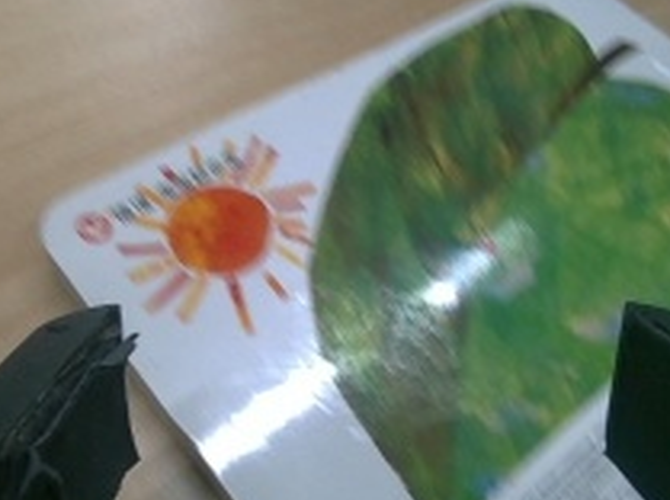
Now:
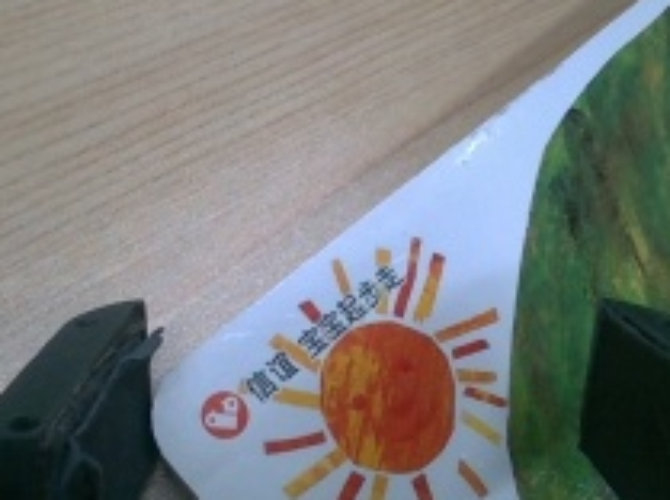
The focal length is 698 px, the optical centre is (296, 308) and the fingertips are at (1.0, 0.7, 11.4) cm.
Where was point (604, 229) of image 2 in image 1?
[411, 143]
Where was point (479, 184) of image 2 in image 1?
[310, 108]
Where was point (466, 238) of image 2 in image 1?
[296, 139]
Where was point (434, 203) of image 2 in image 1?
[274, 116]
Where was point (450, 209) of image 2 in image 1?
[285, 121]
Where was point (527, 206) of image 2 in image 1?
[347, 124]
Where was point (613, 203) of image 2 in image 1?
[422, 128]
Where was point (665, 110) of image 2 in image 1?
[475, 75]
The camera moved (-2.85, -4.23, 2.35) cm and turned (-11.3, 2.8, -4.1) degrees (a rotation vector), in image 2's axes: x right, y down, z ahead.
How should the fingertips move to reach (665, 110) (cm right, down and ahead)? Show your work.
Match in image 1: (475, 75)
Lens distortion: small
With the camera's turn undone = (475, 75) rotated by (11.3, -2.8, 4.1) degrees = (476, -73)
Parallax in x = 476 - 665 = -189 px
Pixels from centre = 476 - 296 = 180 px
Depth = (focal length × move right - pixels from centre × move ahead) / parallax = (698 × (-2.85) - 180 × 2.35) / (-189) = (-1989.3 - 423) / (-189) = -2412.3 / (-189) = 12.8 cm
Right of the camera = (x - centre x) × depth / focal length = (665 - 296) × 12.8 / 698 = 6.8 cm
Down from the camera = (y - centre y) × depth / focal length = (110 - 308) × 12.8 / 698 = -3.6 cm
Offset = (right, down, depth) - fingertips = (6.8, -3.6, 12.8) - (1.0, 0.7, 11.4) = (5.8, -4.3, 1.4) cm
Would the fingertips close on that exact spot? no
